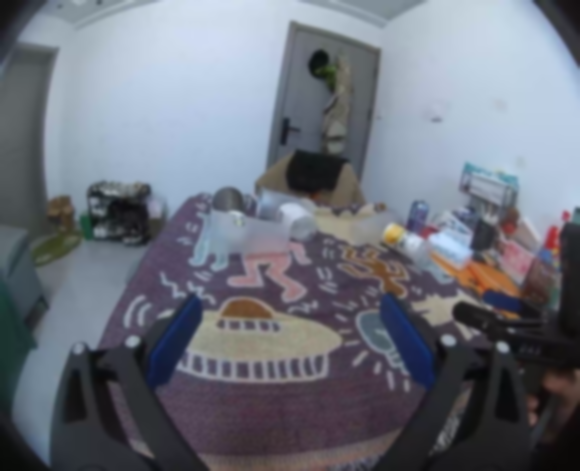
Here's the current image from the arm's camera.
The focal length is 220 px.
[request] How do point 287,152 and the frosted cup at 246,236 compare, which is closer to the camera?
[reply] the frosted cup at 246,236
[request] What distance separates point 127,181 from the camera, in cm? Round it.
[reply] 162 centimetres
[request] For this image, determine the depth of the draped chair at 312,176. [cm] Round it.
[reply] 116 centimetres
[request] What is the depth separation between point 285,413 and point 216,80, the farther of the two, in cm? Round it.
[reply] 129 centimetres
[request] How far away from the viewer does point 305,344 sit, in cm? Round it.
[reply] 25 centimetres
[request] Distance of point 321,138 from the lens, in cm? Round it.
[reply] 182 centimetres
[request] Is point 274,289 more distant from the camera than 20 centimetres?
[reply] yes
